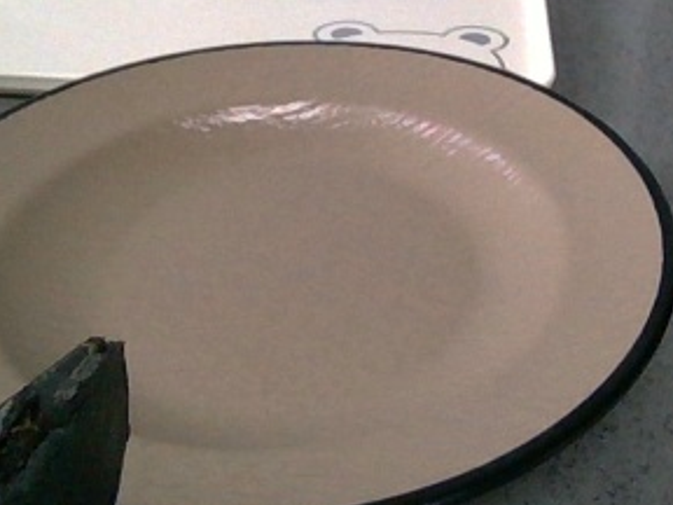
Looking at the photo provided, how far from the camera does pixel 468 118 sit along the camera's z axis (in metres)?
0.33

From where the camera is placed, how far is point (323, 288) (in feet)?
0.97

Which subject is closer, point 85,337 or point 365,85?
point 85,337

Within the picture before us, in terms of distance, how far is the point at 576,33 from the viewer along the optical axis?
1.630 feet

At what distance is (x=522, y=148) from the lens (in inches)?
12.22

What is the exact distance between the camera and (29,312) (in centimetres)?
27.2

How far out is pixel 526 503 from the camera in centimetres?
24.3

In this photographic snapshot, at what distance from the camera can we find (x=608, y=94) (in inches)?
17.08

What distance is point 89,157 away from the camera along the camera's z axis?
0.32 m

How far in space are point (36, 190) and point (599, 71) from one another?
0.28 m

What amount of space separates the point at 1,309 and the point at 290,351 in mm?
80

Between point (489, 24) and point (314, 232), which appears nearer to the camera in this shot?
point (314, 232)

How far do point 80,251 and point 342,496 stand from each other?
144 mm

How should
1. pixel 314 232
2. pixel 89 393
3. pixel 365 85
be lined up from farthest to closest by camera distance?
1. pixel 365 85
2. pixel 314 232
3. pixel 89 393

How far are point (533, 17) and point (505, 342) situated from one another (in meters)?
0.29

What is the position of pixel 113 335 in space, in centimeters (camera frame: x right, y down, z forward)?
(-6.4, 2.4, 28.0)

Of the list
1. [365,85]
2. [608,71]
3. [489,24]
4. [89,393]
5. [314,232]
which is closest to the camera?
[89,393]

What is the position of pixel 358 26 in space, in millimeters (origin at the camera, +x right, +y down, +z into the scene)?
(12, -123, 499)

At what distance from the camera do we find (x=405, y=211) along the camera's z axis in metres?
0.32

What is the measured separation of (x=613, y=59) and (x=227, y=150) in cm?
23.0

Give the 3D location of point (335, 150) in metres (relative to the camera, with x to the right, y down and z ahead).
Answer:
(0.000, -0.038, 0.343)

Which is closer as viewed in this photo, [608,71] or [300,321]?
[300,321]

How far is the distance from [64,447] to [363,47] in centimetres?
28.6
